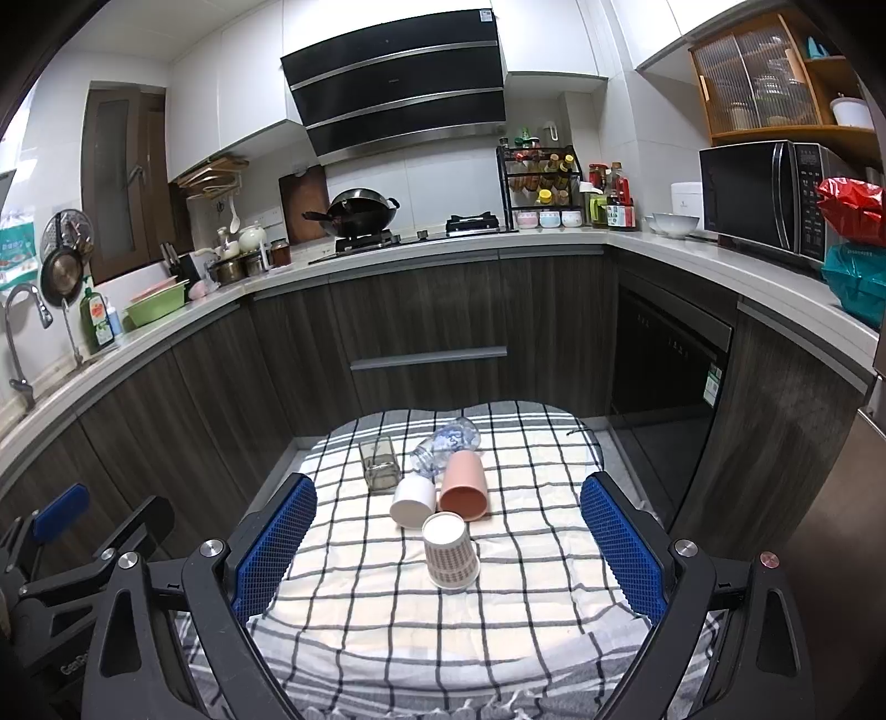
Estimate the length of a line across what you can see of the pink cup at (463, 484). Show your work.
Physical span ≈ 6.7 cm
Edge pixels: (442, 481), (487, 488)
Span in the image = sqrt((487 - 442)^2 + (488 - 481)^2) = 46 px
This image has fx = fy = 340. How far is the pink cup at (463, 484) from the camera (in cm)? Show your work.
Depth = focal length * physical span / span in the image = 340 * 6.7 / 46 = 49.5 cm
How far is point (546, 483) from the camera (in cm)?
53.9
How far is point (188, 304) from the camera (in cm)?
104.8
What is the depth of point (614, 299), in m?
1.053
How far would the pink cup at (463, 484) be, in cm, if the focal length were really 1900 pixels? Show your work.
Depth = focal length * physical span / span in the image = 1900 * 6.7 / 46 = 276.7 cm
